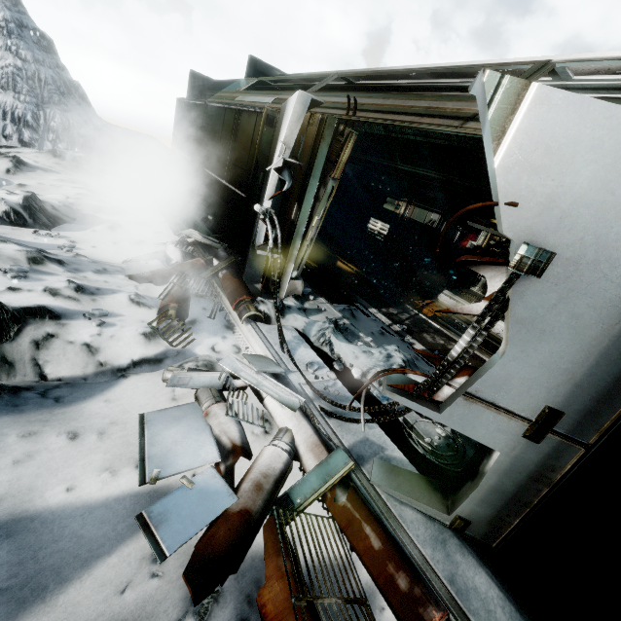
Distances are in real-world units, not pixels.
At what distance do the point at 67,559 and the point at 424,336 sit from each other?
255 inches

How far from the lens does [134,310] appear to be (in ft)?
12.9

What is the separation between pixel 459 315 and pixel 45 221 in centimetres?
982

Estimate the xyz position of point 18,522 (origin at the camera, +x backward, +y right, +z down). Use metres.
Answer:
(-1.93, -1.81, 1.31)

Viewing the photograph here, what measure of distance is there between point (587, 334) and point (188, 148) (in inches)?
399

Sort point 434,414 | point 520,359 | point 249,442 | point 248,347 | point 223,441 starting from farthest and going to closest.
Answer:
1. point 248,347
2. point 249,442
3. point 223,441
4. point 434,414
5. point 520,359

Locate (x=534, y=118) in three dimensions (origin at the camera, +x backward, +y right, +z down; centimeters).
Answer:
(-147, 105, -90)

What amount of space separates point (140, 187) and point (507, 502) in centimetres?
1196

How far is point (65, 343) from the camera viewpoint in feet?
10.6

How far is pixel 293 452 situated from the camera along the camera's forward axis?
265 centimetres

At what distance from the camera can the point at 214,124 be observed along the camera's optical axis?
7.20 metres

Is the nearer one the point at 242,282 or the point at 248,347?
the point at 248,347

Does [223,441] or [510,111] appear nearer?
[510,111]

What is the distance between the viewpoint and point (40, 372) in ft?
9.93

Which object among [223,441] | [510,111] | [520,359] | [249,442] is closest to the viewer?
[510,111]

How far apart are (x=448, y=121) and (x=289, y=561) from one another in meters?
3.76

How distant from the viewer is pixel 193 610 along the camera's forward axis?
1656 millimetres

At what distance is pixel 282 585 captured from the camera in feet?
5.69

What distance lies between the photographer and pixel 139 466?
2192 millimetres

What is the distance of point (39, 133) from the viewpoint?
10469mm

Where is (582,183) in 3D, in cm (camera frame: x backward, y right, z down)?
(-149, 130, -61)

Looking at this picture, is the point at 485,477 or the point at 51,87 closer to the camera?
the point at 485,477

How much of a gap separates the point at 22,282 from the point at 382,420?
4076 mm
